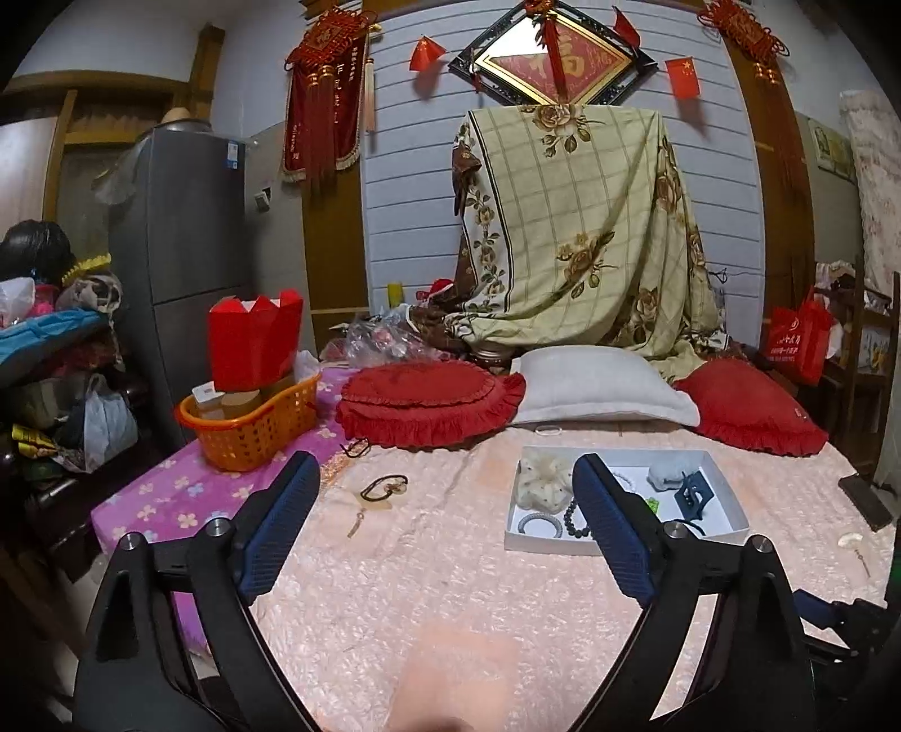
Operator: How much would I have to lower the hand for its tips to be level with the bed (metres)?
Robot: 0.26 m
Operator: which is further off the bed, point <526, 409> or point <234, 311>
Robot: point <234, 311>
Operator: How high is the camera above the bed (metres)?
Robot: 0.33 m
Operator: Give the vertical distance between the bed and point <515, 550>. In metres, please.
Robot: 0.00 m
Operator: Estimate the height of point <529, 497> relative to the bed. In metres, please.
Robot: 0.02 m
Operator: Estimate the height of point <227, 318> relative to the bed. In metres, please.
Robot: 0.28 m
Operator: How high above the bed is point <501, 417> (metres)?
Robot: 0.04 m
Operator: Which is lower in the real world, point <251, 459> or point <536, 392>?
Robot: point <251, 459>
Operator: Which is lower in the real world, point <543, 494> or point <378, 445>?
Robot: point <378, 445>
